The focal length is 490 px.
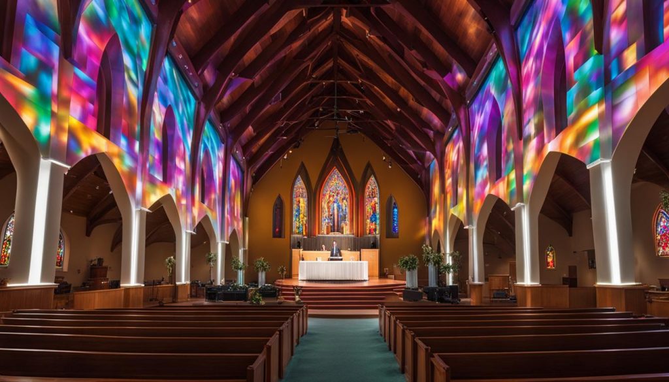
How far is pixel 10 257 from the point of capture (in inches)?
302

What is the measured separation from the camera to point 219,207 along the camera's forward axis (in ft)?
66.1

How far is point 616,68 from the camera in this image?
7.66m

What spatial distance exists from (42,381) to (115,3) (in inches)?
347

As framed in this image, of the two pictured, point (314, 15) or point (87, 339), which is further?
point (314, 15)

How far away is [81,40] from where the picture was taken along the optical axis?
8.88 metres

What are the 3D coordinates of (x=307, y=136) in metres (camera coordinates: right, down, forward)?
(-1.55, -3.09, 28.05)

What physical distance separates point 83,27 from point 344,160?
64.3 feet

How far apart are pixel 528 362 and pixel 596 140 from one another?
18.1 ft

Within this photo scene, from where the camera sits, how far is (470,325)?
6262 mm

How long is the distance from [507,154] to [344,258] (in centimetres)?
1391

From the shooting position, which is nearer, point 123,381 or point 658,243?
point 123,381

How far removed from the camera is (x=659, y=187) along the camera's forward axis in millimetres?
13930

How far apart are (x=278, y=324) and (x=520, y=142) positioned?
26.4 feet

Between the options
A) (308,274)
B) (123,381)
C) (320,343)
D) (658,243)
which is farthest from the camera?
(308,274)

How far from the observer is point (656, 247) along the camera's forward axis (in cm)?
1438

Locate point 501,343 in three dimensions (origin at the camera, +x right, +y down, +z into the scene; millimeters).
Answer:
(1612, 1470, 4750)

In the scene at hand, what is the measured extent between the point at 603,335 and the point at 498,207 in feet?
52.2

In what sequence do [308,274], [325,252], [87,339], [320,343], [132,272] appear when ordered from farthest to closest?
[325,252] → [308,274] → [132,272] → [320,343] → [87,339]

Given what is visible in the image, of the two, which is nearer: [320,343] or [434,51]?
[320,343]

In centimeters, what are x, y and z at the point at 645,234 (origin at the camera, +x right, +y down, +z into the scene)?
(938, 130, 1485)

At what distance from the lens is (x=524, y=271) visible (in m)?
11.7

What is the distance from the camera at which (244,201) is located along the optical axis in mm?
25984
